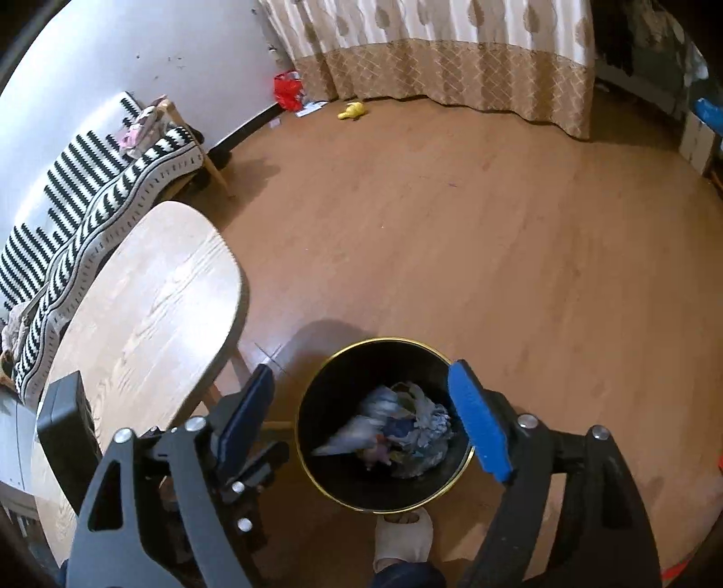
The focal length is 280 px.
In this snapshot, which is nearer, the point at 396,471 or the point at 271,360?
the point at 396,471

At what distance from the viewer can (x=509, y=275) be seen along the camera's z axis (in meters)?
0.671

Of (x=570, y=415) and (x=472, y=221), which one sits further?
(x=472, y=221)

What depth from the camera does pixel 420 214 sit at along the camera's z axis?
86.2 cm

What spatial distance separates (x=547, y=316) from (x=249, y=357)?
2.708 ft

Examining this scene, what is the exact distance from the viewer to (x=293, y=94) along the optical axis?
1.685 meters

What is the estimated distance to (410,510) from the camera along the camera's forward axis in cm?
26.1

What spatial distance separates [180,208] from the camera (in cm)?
40.4

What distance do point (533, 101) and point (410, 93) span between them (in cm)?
77.5

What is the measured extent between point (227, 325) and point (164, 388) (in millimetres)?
100

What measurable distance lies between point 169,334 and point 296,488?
0.513 metres

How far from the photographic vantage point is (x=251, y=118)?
1710 mm

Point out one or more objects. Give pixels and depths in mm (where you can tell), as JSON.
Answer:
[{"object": "yellow toy", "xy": [351, 110], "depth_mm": 1373}, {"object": "striped sofa", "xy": [90, 181]}]

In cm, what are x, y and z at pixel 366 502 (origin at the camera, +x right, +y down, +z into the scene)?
(0.4, 28.1, 30.4)

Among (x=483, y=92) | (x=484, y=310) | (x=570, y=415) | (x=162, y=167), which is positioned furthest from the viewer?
(x=483, y=92)

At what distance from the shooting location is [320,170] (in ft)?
3.833

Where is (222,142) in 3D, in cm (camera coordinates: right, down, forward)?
(-105.6, -115.3, 164.3)

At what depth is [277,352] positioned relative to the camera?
73.9 centimetres
